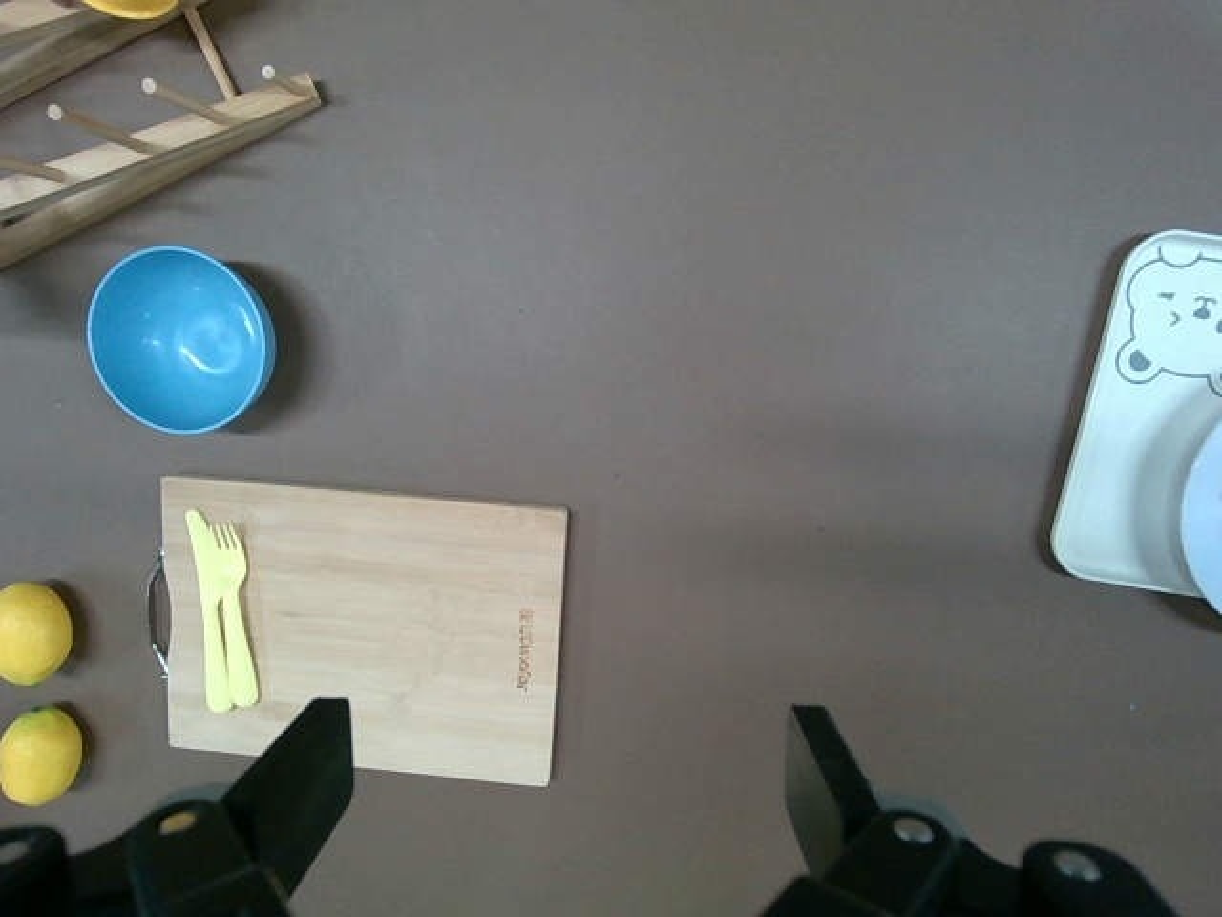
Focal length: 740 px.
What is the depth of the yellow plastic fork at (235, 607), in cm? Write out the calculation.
Physical size ≈ 15.3 cm
Opposite edges: (226, 524), (247, 705)
Size in the image = √((247 - 226)² + (705 - 524)²) = 182 px
Distance from the camera = focal length × physical size / size in the image = 740 × 15.3 / 182 = 62.2 cm
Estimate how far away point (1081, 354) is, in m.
0.56
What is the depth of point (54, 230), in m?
0.56
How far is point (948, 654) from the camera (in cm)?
59.9
